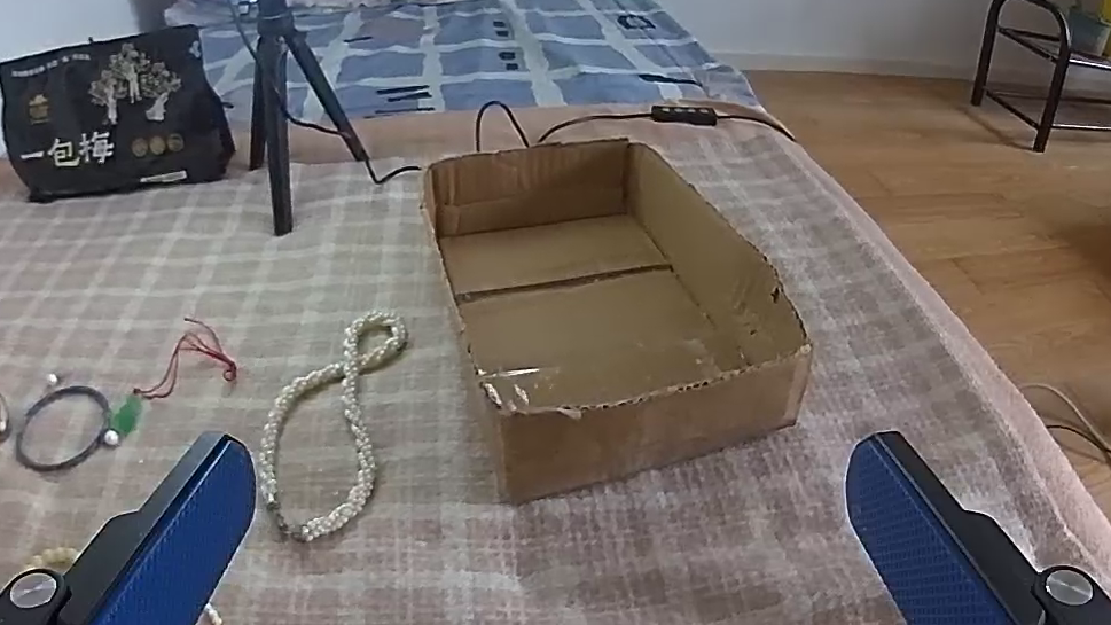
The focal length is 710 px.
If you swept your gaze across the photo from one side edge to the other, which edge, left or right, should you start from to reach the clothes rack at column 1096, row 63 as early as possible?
Right.
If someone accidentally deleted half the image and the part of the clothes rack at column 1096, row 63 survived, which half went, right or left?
Left.
